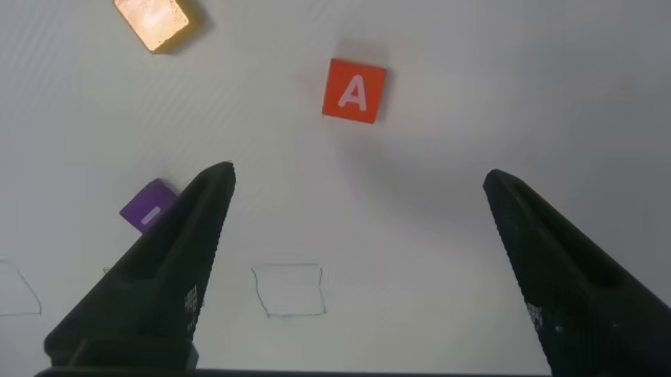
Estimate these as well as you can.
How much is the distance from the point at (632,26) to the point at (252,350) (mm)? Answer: approx. 330 millimeters
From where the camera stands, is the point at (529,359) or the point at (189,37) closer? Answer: the point at (189,37)
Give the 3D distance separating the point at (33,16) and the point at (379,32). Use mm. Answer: approx. 190 millimeters
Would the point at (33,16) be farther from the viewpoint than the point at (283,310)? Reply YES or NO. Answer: NO
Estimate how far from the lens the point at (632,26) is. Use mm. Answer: approx. 182 millimeters
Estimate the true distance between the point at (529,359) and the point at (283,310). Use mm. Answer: approx. 205 millimeters
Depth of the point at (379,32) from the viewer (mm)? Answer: approx. 186 millimeters
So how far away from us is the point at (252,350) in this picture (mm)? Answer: approx. 278 millimeters
